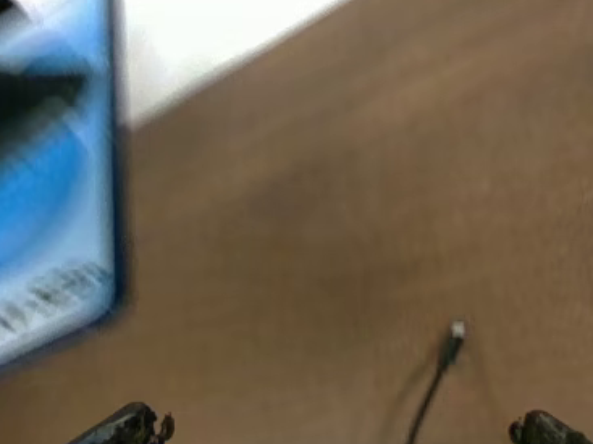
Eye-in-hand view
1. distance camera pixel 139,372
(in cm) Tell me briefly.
The distance from the camera to pixel 139,372 is 48 cm.
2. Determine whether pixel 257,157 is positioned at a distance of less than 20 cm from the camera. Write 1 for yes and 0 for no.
0
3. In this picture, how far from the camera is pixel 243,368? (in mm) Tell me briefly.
The camera sees pixel 243,368 at a depth of 407 mm.
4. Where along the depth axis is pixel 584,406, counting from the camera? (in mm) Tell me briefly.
Pixel 584,406 has a depth from the camera of 253 mm.
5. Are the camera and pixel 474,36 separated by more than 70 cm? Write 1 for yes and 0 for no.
0
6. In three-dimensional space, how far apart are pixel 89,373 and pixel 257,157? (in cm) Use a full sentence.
The vector from pixel 89,373 to pixel 257,157 has a length of 27 cm.
